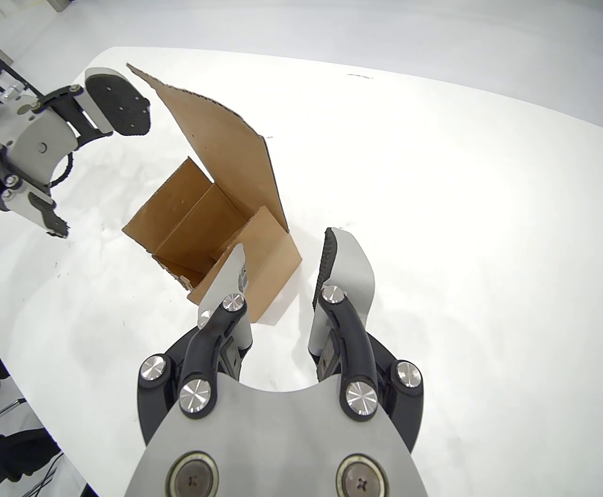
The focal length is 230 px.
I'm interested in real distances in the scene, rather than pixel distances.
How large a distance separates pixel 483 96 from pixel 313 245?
275mm

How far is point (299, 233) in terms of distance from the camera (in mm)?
242

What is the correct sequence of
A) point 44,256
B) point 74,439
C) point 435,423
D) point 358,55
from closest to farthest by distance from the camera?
1. point 435,423
2. point 74,439
3. point 44,256
4. point 358,55

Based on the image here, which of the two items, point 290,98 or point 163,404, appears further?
point 290,98

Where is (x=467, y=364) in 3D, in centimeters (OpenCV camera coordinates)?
(14.3, 10.0, 17.5)

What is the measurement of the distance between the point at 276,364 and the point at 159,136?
0.358m

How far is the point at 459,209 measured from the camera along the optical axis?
0.705 feet

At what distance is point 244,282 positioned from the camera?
0.110 meters

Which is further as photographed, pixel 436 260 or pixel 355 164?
pixel 355 164

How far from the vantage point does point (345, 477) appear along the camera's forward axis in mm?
45

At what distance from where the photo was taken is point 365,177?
0.248 meters

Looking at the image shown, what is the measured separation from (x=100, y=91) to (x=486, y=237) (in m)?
0.355

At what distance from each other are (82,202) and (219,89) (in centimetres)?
27.2

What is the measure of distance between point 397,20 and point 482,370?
6.184 feet

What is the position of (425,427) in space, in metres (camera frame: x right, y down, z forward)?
(0.105, 0.146, 0.167)

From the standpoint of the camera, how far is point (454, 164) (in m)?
0.231

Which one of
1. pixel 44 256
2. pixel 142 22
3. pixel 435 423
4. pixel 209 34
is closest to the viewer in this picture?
pixel 435 423

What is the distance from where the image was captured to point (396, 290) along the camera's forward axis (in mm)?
205

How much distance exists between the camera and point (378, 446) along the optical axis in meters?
0.050

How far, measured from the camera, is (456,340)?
0.182 meters

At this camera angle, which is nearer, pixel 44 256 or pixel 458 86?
pixel 458 86

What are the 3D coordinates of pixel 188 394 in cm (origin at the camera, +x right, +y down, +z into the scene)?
(-2.7, 3.9, 5.6)

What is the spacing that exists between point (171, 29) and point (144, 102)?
7.655 feet
